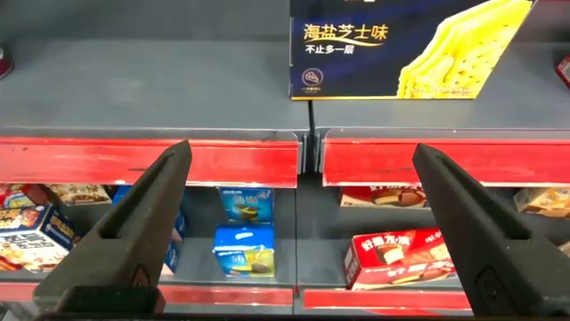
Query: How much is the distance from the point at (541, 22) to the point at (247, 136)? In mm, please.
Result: 352 millimeters
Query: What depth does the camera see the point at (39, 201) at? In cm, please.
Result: Maybe 60 centimeters.
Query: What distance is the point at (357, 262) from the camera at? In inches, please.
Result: Roughly 19 inches from the viewpoint.
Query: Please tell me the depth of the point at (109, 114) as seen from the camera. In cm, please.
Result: About 25 centimeters from the camera.
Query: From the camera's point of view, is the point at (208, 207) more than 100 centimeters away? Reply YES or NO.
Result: NO.
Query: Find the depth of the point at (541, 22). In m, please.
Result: The camera is 0.32 meters from the point at (541, 22).
